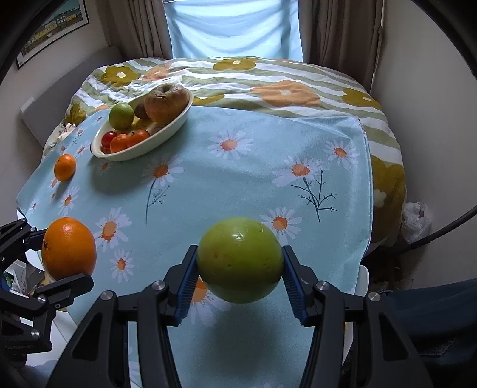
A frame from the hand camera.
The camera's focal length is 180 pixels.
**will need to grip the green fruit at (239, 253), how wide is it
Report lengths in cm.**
Best guess: 4.8 cm.

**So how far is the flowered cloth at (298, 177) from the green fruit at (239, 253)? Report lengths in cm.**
Around 14.4 cm.

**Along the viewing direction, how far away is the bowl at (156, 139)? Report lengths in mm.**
It's 218 mm away.

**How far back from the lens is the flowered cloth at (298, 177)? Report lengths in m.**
It's roughly 0.201 m from the lens.

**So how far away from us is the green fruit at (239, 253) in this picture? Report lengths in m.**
Its depth is about 0.087 m.

